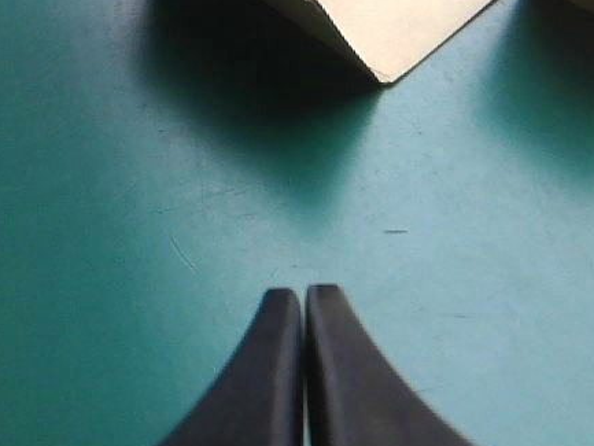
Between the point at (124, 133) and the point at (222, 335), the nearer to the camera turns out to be the point at (222, 335).
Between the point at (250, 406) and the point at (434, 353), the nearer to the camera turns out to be the point at (250, 406).
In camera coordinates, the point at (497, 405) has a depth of 241 mm.
